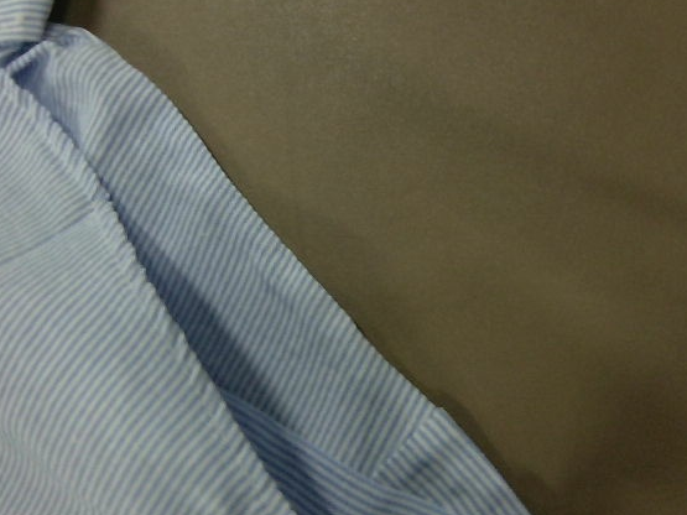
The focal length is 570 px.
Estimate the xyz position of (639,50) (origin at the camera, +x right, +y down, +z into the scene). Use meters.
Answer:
(0.076, -0.054, 0.145)

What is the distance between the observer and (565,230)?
148 millimetres

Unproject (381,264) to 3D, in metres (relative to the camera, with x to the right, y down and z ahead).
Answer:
(0.011, 0.002, 0.162)

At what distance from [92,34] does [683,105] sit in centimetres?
18.7

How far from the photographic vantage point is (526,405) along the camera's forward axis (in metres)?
0.148

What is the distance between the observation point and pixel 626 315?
14.2cm

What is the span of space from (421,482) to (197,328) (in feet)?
0.256

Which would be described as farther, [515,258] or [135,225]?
[135,225]

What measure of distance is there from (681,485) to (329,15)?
15.7cm

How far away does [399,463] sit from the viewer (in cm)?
15.5

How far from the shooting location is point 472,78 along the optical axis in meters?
0.158

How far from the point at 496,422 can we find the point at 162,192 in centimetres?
12.0

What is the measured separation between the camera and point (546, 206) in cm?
15.0

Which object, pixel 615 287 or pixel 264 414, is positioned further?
pixel 264 414

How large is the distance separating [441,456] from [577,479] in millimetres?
34

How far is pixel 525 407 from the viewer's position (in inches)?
5.84

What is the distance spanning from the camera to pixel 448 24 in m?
0.161

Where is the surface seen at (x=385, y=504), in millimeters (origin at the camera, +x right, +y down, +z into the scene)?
(11, 66, 154)

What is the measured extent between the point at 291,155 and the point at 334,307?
4.8 centimetres

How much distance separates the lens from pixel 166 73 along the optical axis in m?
0.188

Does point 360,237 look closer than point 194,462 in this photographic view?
No
